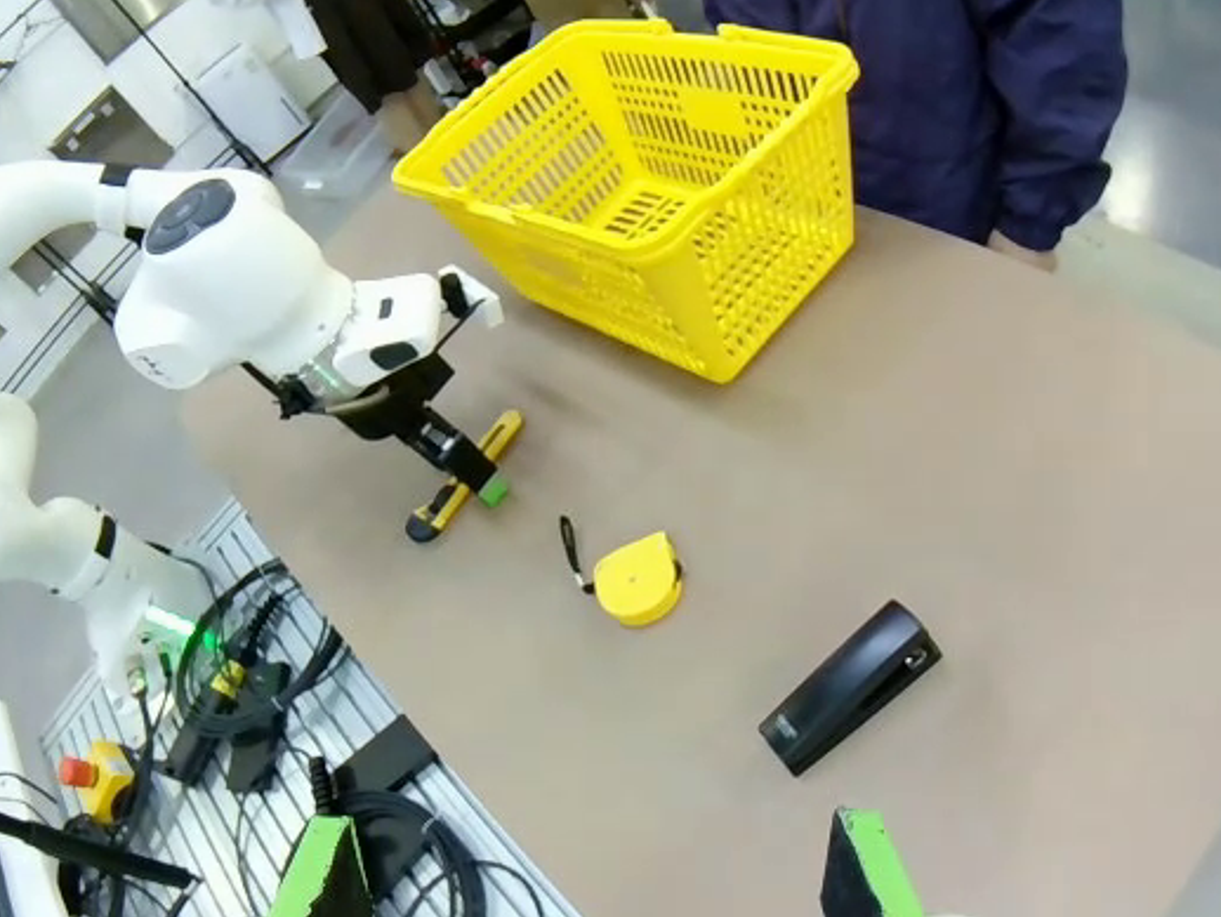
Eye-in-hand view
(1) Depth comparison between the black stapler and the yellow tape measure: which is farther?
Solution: The yellow tape measure.
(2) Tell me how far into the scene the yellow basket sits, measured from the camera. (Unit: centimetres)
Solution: 81.4 centimetres.
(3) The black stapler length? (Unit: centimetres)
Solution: 11.2 centimetres.
